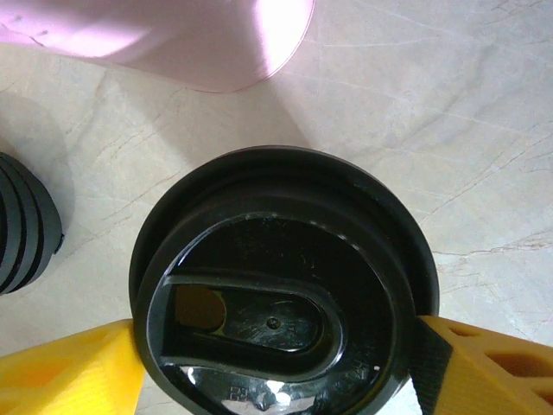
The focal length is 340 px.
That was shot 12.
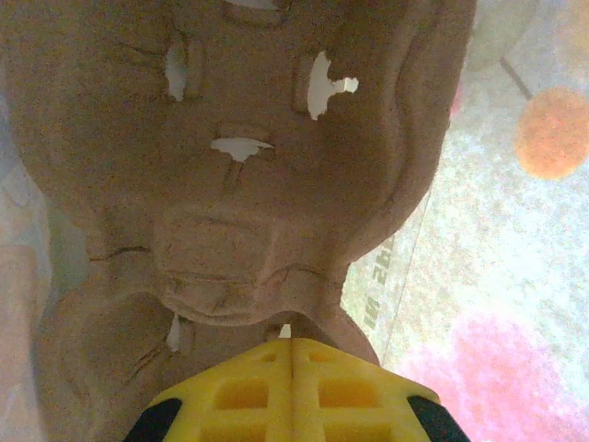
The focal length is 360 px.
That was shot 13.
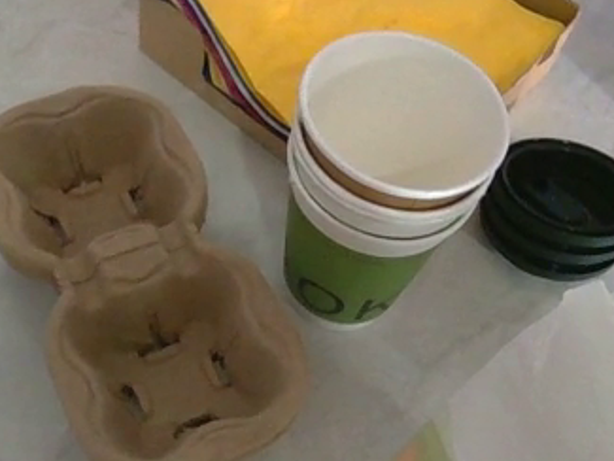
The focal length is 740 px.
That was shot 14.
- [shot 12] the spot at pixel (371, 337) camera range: 8.8 cm
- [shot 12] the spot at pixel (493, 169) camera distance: 18.4 cm
